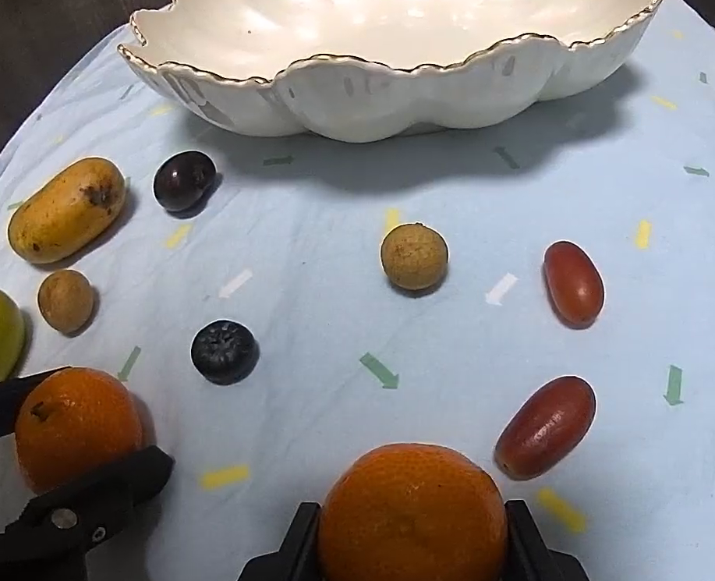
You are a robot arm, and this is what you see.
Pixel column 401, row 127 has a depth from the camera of 18 cm.
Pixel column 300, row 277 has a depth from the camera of 17 cm.
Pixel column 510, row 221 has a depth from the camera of 17 cm.
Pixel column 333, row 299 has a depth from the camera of 17 cm.
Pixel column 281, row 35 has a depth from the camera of 29 cm.
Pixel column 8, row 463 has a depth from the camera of 15 cm.
